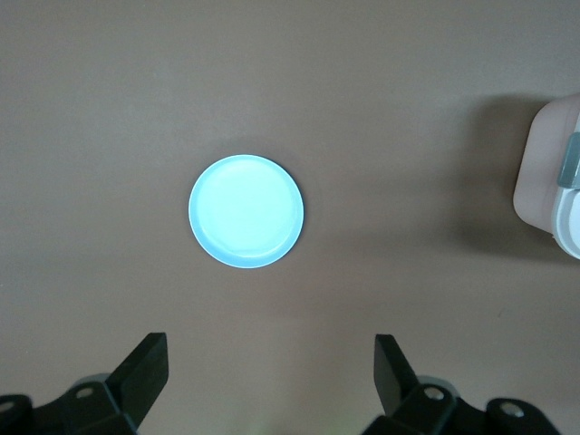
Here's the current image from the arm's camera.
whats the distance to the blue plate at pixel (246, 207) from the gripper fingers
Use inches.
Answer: 17.0
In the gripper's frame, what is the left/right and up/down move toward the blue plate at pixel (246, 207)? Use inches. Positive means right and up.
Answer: (-2.6, 1.9)
